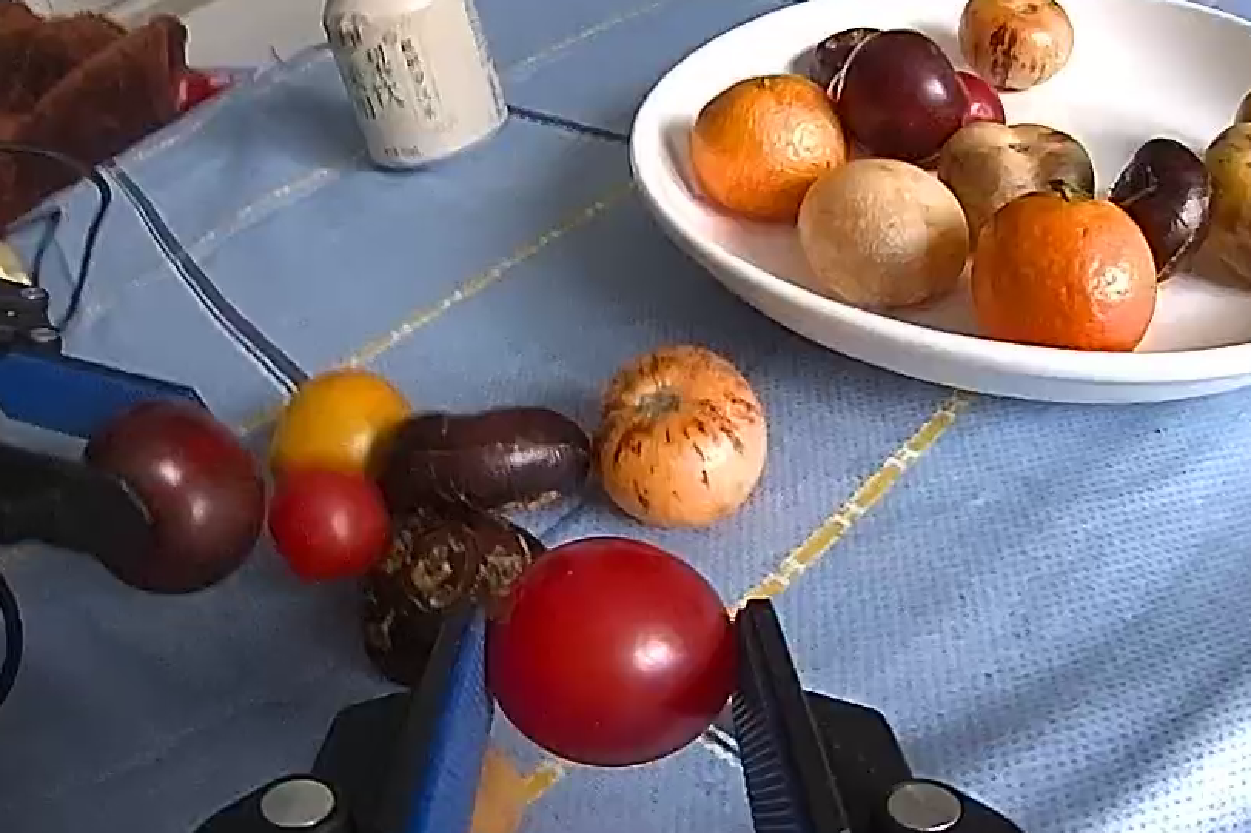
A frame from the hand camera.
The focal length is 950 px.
> If a cloth were dragged sideways across the view toward the left, which would be the final one it met, the brown round fruit at (878,231) or the red tomato at (612,655)?
the red tomato
> If the wrist camera were aimed at the brown round fruit at (878,231), which way should it pan to aim at the red tomato at (612,655), left or right?
left
> Which side of the photo, bottom or top, should a crop start from so that the red tomato at (612,655) disappears before the brown round fruit at (878,231)?
bottom
> If they were matching objects, which would take up fewer pixels in this wrist-camera shot, the red tomato at (612,655) or the brown round fruit at (878,231)?
the brown round fruit
